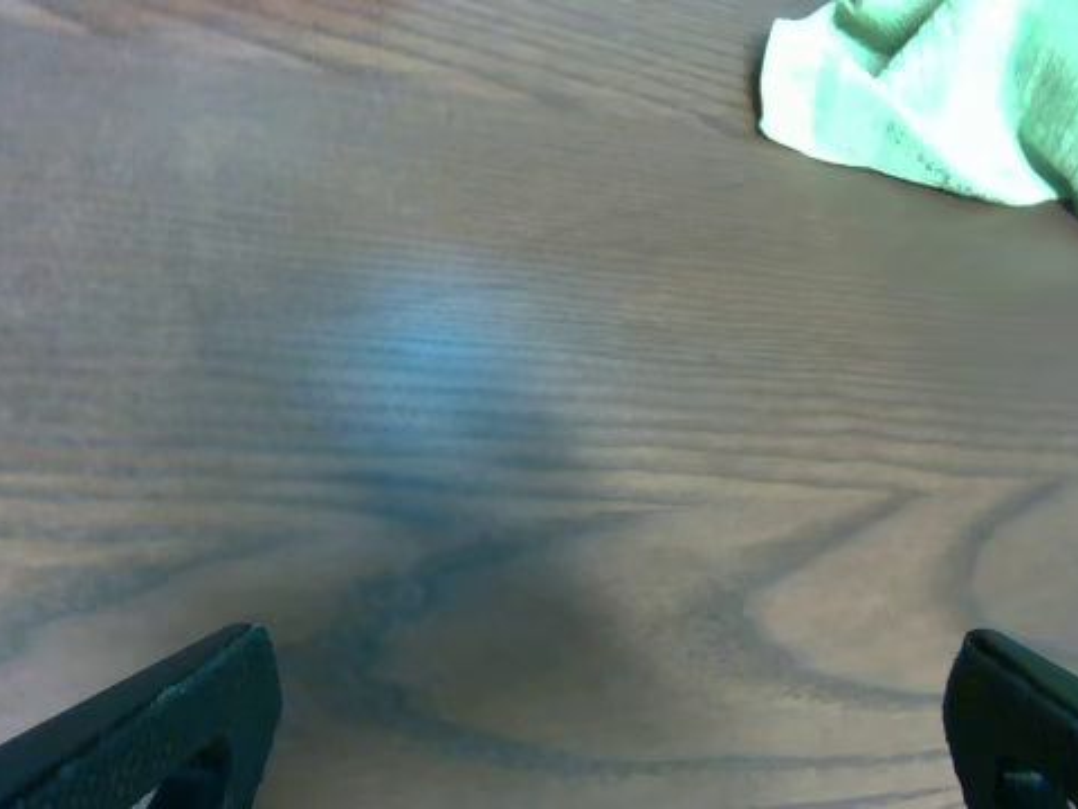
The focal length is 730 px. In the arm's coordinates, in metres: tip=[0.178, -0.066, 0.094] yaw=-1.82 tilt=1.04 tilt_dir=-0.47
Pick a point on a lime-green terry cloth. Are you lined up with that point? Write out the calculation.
Lime-green terry cloth: at (1020, 102)
Where the gripper would land if lowered vertically: (451, 747)
Error right in the picture ~ 0.270 m
Error up in the picture ~ 0.336 m
Picture right, in the arm's axes = (cos(yaw), sin(yaw)) = (cos(-1.82), sin(-1.82)) = (-0.247, -0.969)
Picture up, in the arm's axes = (-sin(yaw), cos(yaw)) = (0.969, -0.247)
Move = error right * picture right + error up * picture up = 0.270 * (-0.247, -0.969) + 0.336 * (0.969, -0.247) = (0.259, -0.345) m
Goal = tip + move = (0.178, -0.066) + (0.259, -0.345) = (0.437, -0.411) m
Distance to move = sqrt(0.259**2 + (-0.345)**2) = 0.431 m
Lined up (within 0.02 m)? 0.431 >= 0.02, so no
